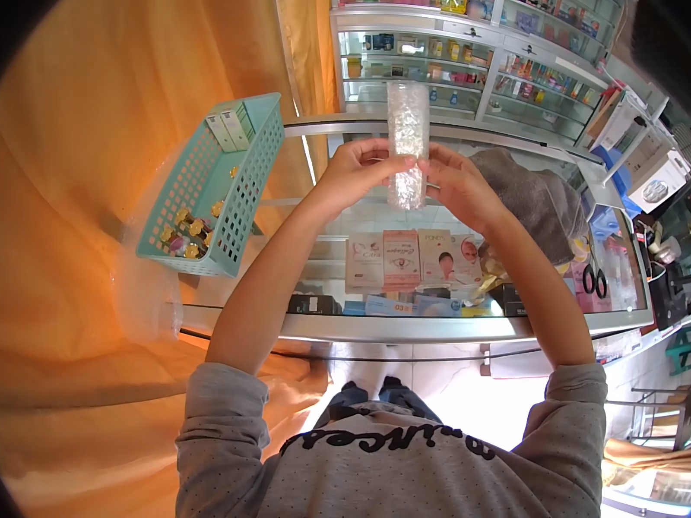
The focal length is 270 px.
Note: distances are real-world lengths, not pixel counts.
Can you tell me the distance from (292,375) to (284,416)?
0.230m

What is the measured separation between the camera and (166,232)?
0.993 feet

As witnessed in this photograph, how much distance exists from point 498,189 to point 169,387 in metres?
0.522

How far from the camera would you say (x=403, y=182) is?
0.280m

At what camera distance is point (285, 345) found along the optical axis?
1.040 m

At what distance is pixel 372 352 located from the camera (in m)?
1.222

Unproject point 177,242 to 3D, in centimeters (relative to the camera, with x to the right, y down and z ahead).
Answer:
(-22.5, -2.6, 30.5)

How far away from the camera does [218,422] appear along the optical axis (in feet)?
0.597

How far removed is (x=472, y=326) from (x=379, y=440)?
43.9 cm

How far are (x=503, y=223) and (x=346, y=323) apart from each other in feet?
1.482

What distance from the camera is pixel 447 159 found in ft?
0.944

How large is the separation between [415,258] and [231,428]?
43.5 cm

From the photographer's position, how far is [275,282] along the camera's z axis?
25.7cm

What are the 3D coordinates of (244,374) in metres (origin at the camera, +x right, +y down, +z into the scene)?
(-0.105, 0.117, 0.239)

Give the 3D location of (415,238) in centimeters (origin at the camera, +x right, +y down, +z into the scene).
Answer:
(14.2, -4.3, 52.8)

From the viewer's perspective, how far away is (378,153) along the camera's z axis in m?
0.312

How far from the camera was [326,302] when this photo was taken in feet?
1.312

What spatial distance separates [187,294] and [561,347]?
27.67 inches
